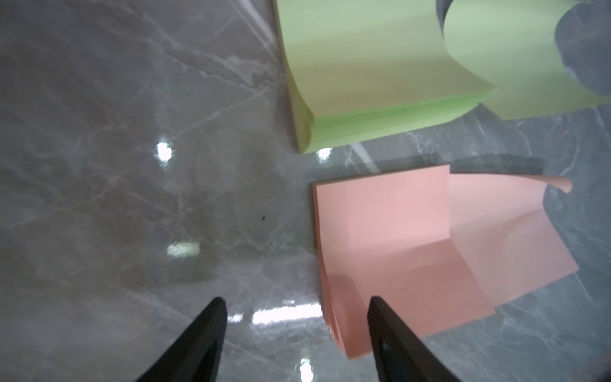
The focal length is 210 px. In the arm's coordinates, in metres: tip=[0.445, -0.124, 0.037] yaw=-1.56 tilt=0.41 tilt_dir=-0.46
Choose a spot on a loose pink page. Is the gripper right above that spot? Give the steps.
Loose pink page: pixel (515, 231)
Spot straight below the gripper: (291, 281)
Error right in the image ~ 0.142 m
Error up in the image ~ 0.020 m
Image right, in the arm's axes = (cos(yaw), sin(yaw)) = (cos(-1.56), sin(-1.56)) = (0.011, -1.000)
Image up, in the arm's axes = (-sin(yaw), cos(yaw)) = (1.000, 0.011)
Move = error right * image right + error up * image up = 0.142 * (0.011, -1.000) + 0.020 * (1.000, 0.011) = (0.022, -0.142) m
Target = tip + move = (0.445, -0.124) + (0.022, -0.142) = (0.467, -0.266) m
Length of the move = sqrt(0.022**2 + (-0.142)**2) = 0.144 m
Lined up (within 0.02 m)? 0.144 >= 0.02, so no
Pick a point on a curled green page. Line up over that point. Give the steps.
Curled green page: pixel (535, 56)
Spot straight below the gripper: (291, 281)
Error right in the image ~ 0.133 m
Error up in the image ~ 0.115 m
Image right, in the arm's axes = (cos(yaw), sin(yaw)) = (cos(-1.56), sin(-1.56)) = (0.011, -1.000)
Image up, in the arm's axes = (-sin(yaw), cos(yaw)) = (1.000, 0.011)
Move = error right * image right + error up * image up = 0.133 * (0.011, -1.000) + 0.115 * (1.000, 0.011) = (0.116, -0.132) m
Target = tip + move = (0.445, -0.124) + (0.116, -0.132) = (0.561, -0.256) m
Length of the move = sqrt(0.116**2 + (-0.132)**2) = 0.176 m
Lined up already (within 0.02 m)? 0.176 >= 0.02, so no
